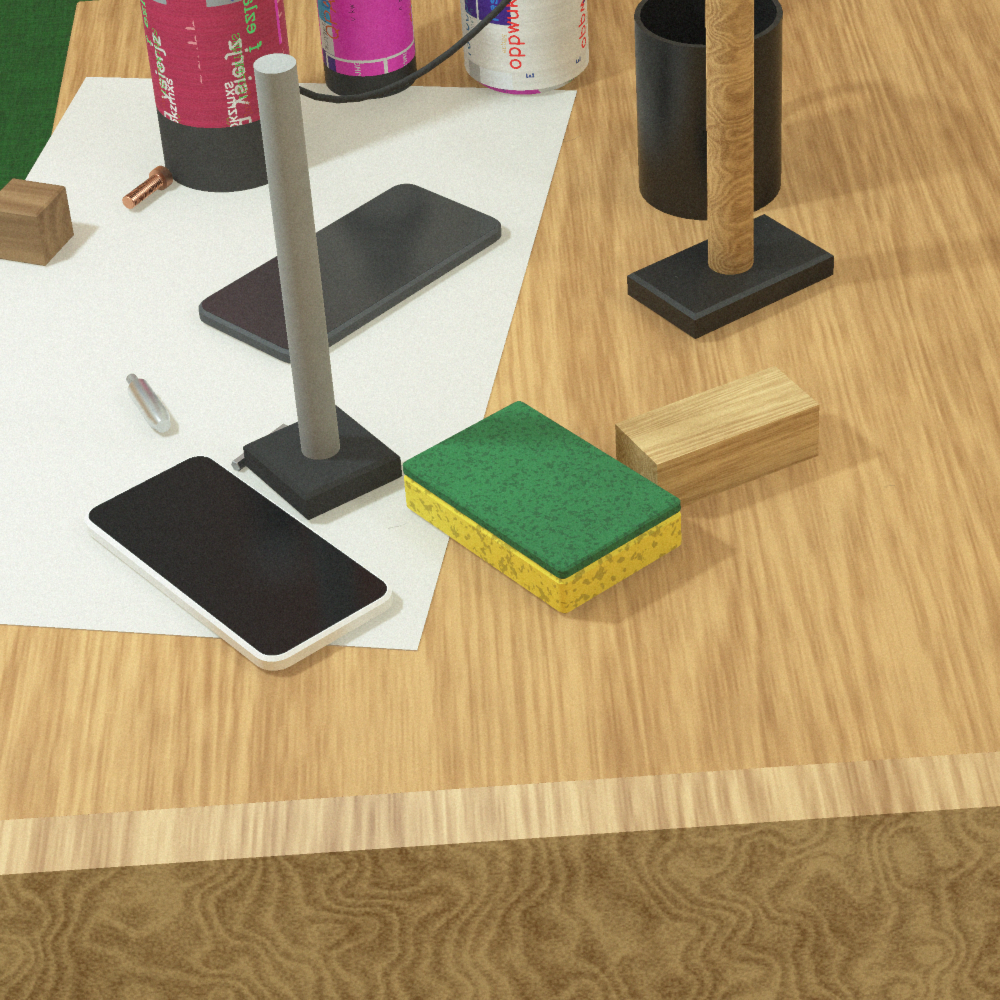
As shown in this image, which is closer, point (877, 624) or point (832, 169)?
point (877, 624)

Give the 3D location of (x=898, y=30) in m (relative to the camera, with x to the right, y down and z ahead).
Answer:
(0.234, -0.276, 1.551)

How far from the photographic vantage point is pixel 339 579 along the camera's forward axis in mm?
1152

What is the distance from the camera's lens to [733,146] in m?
1.275

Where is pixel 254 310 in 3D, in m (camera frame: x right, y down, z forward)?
(-0.124, -0.096, 1.330)

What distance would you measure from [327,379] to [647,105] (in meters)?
0.282

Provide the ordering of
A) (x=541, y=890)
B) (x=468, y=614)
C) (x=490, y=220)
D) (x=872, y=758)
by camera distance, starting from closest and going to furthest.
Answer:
(x=541, y=890) → (x=872, y=758) → (x=468, y=614) → (x=490, y=220)

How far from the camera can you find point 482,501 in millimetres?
1162

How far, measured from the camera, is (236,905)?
67.7 centimetres

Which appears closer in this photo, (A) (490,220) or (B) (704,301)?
(B) (704,301)

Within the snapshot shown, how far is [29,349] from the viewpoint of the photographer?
4.357ft

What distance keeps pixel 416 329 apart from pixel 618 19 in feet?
1.141

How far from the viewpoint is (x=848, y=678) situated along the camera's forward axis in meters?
1.095

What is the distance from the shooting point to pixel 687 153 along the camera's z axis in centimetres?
137.0

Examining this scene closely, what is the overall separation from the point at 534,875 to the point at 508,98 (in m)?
0.896

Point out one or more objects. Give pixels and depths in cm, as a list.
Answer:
- mug [685, 107]: 135.4 cm
- cube [33, 221]: 137.4 cm

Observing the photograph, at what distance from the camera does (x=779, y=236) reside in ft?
4.414

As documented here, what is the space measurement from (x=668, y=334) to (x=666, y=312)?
1.1 centimetres
